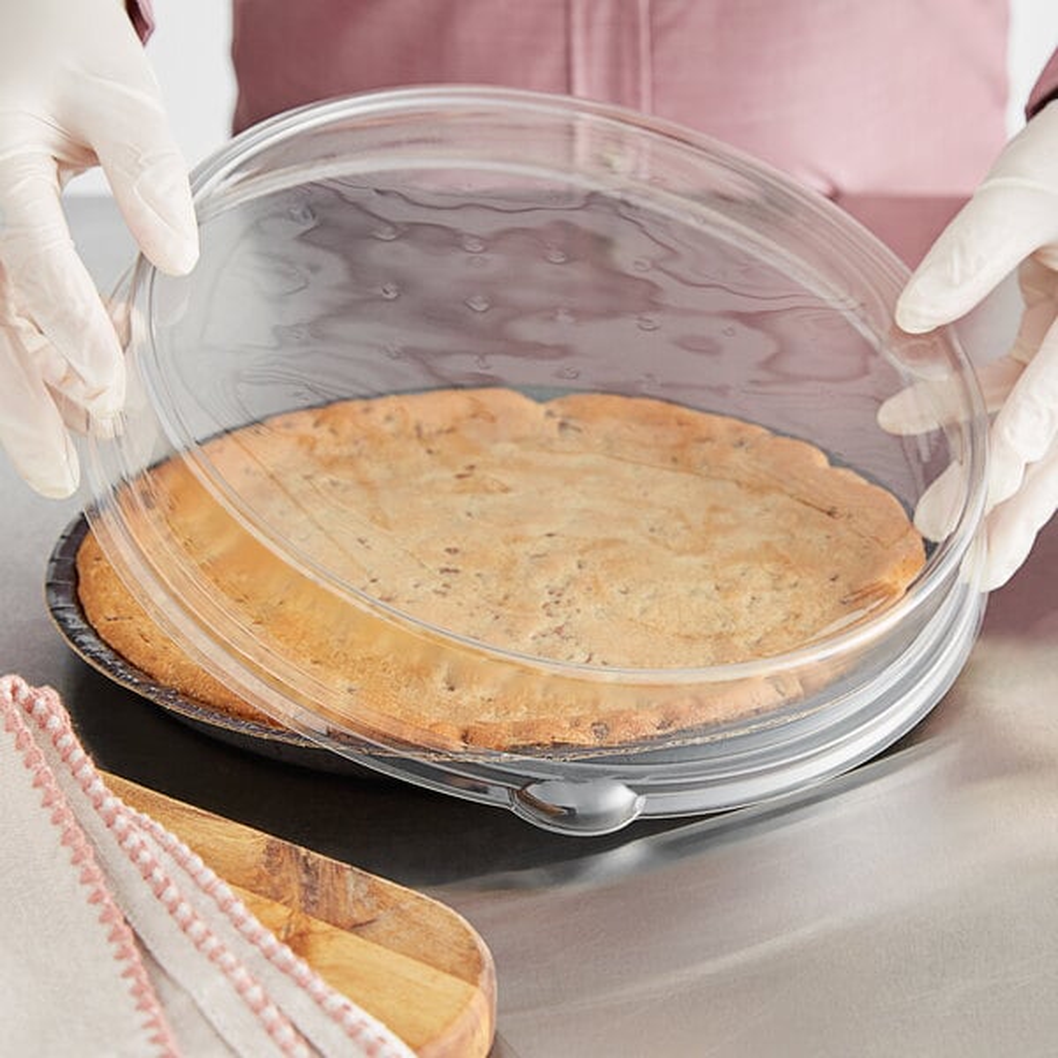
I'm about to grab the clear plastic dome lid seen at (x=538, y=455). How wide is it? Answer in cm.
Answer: 25.7
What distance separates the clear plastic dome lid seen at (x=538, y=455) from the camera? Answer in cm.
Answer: 68.0
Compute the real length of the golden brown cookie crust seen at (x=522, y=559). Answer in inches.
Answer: 9.2
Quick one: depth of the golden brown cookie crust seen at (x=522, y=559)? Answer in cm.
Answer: 62.1
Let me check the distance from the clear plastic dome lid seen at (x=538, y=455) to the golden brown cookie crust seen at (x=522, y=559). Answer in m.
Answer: 0.067
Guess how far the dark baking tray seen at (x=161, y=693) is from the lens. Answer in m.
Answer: 0.584
